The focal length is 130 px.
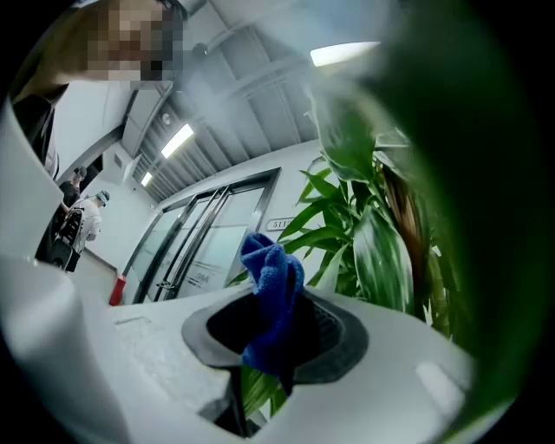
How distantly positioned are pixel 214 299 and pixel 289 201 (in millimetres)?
1000

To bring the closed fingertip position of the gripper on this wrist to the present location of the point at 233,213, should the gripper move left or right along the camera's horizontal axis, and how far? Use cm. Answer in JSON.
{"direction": "left", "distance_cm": 47.9}

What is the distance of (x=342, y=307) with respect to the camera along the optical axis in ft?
0.22

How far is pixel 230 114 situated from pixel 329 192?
7.298ft

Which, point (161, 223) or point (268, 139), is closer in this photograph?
point (268, 139)

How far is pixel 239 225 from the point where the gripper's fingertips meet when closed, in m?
1.15

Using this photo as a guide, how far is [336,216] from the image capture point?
34.5 cm

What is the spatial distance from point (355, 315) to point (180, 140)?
2.83 m

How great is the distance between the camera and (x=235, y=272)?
0.80 m

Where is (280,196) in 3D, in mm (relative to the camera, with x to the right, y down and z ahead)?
(14, -218, 1136)

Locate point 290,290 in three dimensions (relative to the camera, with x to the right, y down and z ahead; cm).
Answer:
(0.9, 5.2, 9.1)

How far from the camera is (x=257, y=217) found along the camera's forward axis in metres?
1.05

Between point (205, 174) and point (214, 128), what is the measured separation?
45.32 inches

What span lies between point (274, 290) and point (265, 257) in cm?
2.5

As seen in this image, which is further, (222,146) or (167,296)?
(222,146)

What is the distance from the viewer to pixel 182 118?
1.68 meters

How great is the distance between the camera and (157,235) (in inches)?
84.25

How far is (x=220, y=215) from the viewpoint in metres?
1.47

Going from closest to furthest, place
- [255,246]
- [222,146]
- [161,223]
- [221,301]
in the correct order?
1. [221,301]
2. [255,246]
3. [222,146]
4. [161,223]

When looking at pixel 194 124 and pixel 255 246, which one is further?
pixel 194 124

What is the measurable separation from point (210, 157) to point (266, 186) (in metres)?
1.90

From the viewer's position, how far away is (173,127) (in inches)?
71.56

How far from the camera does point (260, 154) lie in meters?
2.11

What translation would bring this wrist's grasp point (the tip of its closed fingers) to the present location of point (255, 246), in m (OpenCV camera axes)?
(-0.013, -0.031, 0.002)

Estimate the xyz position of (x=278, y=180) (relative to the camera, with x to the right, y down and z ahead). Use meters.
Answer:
(-0.001, -0.417, 1.314)

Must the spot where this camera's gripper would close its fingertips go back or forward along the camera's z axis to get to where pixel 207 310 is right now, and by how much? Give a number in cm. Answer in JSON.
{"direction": "back", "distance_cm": 4.7}

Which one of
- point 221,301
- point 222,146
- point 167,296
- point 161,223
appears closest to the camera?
point 221,301
